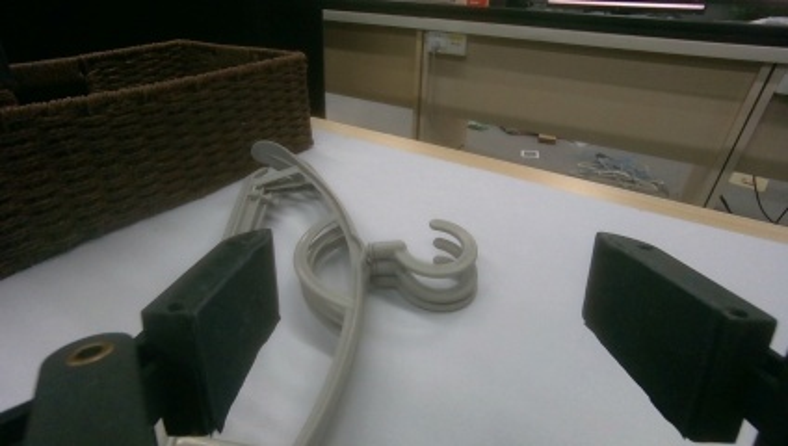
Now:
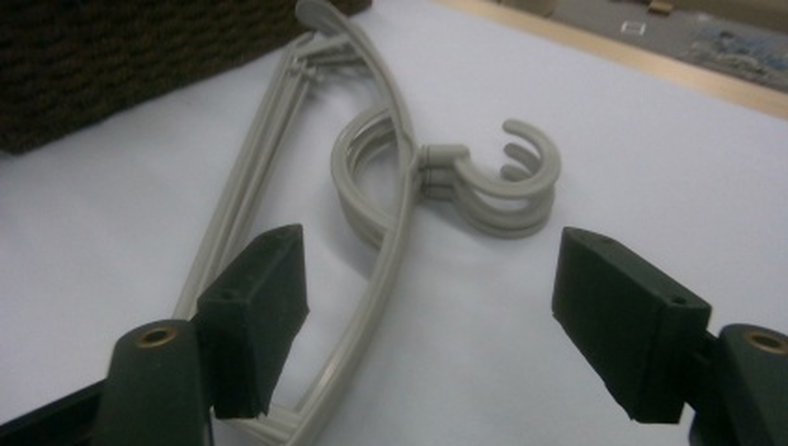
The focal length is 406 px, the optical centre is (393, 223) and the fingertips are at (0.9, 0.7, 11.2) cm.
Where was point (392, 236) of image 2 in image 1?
[351, 312]
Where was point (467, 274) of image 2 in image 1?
[416, 343]
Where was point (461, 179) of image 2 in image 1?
[402, 266]
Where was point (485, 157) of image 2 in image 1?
[420, 251]
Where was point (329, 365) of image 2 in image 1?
[305, 429]
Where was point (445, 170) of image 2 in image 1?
[388, 261]
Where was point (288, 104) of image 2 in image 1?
[251, 223]
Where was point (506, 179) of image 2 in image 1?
[437, 263]
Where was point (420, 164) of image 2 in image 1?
[368, 258]
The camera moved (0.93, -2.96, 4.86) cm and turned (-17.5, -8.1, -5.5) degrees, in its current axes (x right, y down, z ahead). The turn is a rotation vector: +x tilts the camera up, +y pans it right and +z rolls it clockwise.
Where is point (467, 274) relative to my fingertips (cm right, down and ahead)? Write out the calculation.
Match in image 1: (416, 343)
Lens distortion: small
With the camera's turn undone = (416, 343) rotated by (17.5, 8.1, 5.5) degrees = (467, 221)
Shift in y = 221 - 274 = -53 px
Pixels from centre = 221 - 223 = -2 px
Depth = (focal length × move down - pixels from centre × move ahead) / shift = (406 × (-2.96) - (-2) × 4.86) / (-53) = (-1201.76 - (-9.72)) / (-53) = -1192.04 / (-53) = 22.5 cm
Right of the camera = (x - centre x) × depth / focal length = (467 - 393) × 22.5 / 406 = 4.1 cm
Down from the camera = (y - centre y) × depth / focal length = (274 - 223) × 22.5 / 406 = 2.8 cm
Offset = (right, down, depth) - fingertips = (4.1, 2.8, 22.5) - (0.9, 0.7, 11.2) = (3.2, 2.1, 11.3) cm
Between the fingers? no
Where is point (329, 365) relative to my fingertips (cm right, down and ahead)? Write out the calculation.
Match in image 1: (305, 429)
Lens distortion: small
With the camera's turn undone = (305, 429) rotated by (17.5, 8.1, 5.5) degrees = (358, 282)
Shift in y = 282 - 365 = -83 px
Pixels from centre = 282 - 223 = 59 px
Depth = (focal length × move down - pixels from centre × move ahead) / shift = (406 × (-2.96) - 59 × 4.86) / (-83) = (-1201.76 - 286.74) / (-83) = -1488.5 / (-83) = 17.9 cm
Right of the camera = (x - centre x) × depth / focal length = (329 - 393) × 17.9 / 406 = -2.8 cm
Down from the camera = (y - centre y) × depth / focal length = (365 - 223) × 17.9 / 406 = 6.3 cm
Offset = (right, down, depth) - fingertips = (-2.8, 6.3, 17.9) - (0.9, 0.7, 11.2) = (-3.7, 5.6, 6.7) cm
Between the fingers? no
